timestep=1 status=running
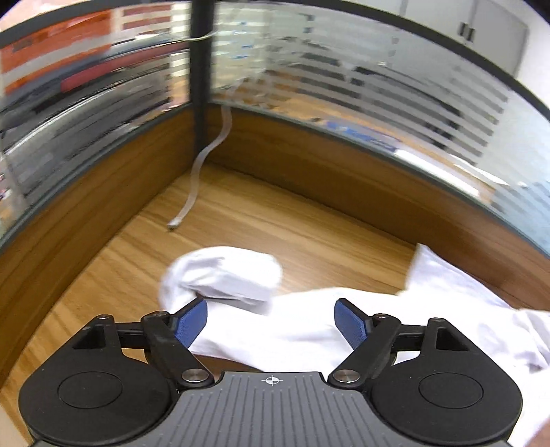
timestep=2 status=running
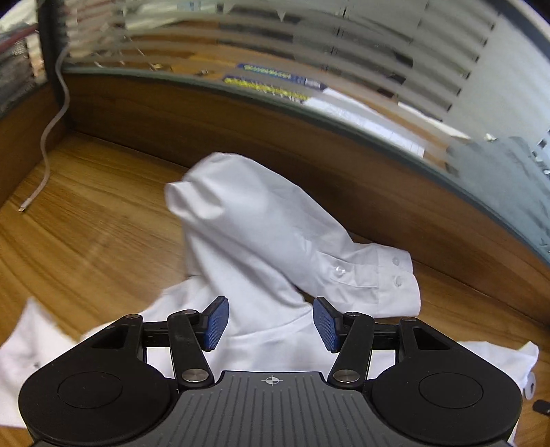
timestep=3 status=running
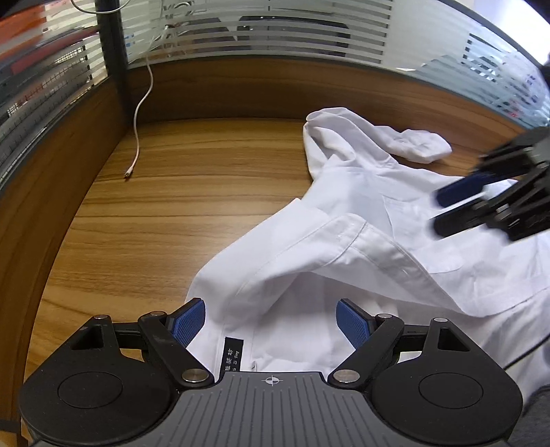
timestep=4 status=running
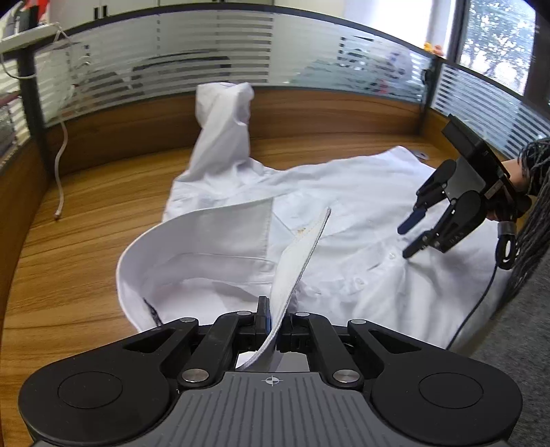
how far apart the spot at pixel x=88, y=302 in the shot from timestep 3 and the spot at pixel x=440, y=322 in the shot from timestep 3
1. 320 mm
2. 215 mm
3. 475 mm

1. 320 mm

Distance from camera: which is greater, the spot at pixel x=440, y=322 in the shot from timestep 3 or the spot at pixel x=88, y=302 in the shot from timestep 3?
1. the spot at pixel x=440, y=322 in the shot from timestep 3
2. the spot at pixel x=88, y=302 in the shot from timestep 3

2. the spot at pixel x=88, y=302 in the shot from timestep 3

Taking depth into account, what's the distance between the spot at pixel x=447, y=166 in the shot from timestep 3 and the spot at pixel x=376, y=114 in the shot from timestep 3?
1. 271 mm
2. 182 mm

2. 182 mm

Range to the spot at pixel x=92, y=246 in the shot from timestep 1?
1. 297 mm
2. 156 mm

1. 297 mm

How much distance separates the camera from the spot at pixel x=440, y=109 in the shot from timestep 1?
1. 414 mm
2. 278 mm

2. 278 mm

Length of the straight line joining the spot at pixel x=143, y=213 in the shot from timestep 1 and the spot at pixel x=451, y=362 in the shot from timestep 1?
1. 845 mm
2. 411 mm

2. 411 mm

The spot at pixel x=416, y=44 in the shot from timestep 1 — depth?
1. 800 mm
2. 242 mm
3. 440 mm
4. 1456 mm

2. 242 mm

